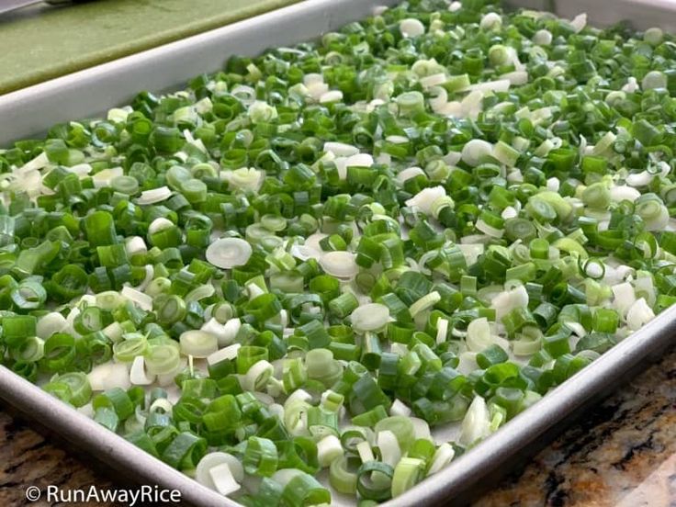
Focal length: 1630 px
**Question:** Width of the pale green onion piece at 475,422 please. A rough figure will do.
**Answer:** 1 centimeter.

